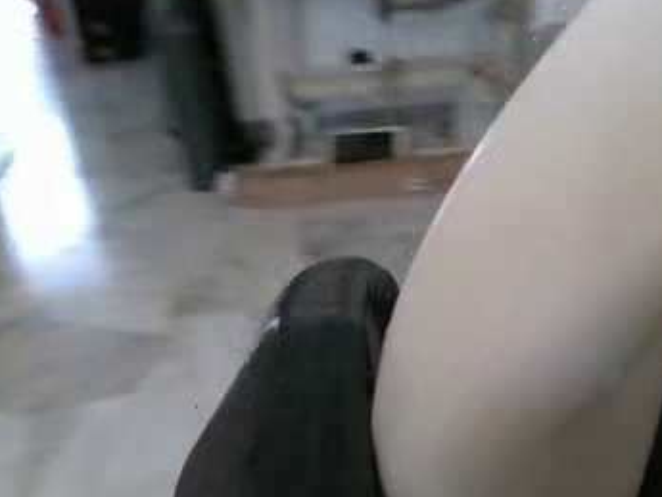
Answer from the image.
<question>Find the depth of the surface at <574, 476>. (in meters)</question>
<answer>Approximately 0.055 m</answer>
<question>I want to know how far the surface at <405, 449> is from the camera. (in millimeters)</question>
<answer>Approximately 59 mm</answer>
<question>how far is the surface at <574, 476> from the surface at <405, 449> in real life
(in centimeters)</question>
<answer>Approximately 1.3 cm</answer>
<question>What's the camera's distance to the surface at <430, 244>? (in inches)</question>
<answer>Approximately 2.4 in</answer>
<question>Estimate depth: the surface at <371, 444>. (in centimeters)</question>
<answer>Approximately 6.5 cm</answer>
